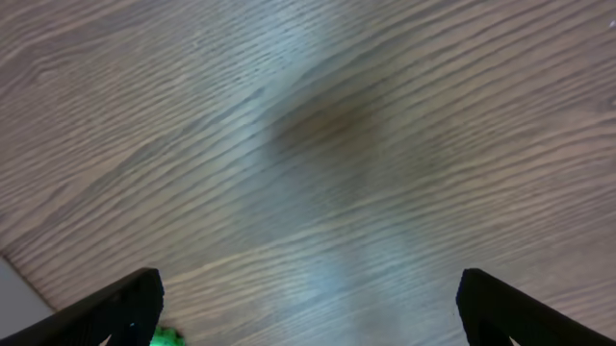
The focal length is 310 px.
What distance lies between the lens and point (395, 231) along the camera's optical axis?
27.3 cm

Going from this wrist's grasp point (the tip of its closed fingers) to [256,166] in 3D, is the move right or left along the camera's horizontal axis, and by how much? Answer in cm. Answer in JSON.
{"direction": "left", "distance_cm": 4.0}

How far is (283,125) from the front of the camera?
0.25m

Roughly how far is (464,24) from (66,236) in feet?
1.23

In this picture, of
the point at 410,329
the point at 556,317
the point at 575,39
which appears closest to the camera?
the point at 556,317

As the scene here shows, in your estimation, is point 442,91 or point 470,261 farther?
point 470,261

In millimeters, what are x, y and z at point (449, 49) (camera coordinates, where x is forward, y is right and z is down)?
(228, 106, -90)

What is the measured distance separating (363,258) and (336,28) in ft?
0.63

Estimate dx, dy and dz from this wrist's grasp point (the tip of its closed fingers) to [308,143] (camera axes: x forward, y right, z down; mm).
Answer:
(156, 3, -57)

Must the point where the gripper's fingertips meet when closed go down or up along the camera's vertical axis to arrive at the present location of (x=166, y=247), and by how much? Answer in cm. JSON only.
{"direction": "down", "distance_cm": 3.4}

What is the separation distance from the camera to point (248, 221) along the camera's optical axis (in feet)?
0.89

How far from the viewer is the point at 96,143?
25.4 cm

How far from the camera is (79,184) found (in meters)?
0.27

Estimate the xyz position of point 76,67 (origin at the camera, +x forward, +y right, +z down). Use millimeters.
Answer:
(237, -175, -80)

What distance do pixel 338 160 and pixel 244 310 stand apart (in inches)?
6.79

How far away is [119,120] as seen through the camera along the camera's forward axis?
0.814ft

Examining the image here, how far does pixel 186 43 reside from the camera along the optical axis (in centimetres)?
23.0

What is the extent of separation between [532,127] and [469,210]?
0.269ft

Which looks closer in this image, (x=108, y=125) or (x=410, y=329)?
(x=108, y=125)

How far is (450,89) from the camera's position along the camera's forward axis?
9.31 inches

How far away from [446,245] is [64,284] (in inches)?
14.07

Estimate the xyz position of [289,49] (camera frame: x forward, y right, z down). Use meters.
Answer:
(0.230, -0.012, -0.091)

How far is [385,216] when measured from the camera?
10.58 inches

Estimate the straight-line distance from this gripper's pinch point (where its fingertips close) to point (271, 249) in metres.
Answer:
0.19

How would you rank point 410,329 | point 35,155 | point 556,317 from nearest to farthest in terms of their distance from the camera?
point 556,317 → point 35,155 → point 410,329

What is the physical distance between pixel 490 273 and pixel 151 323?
29.3cm
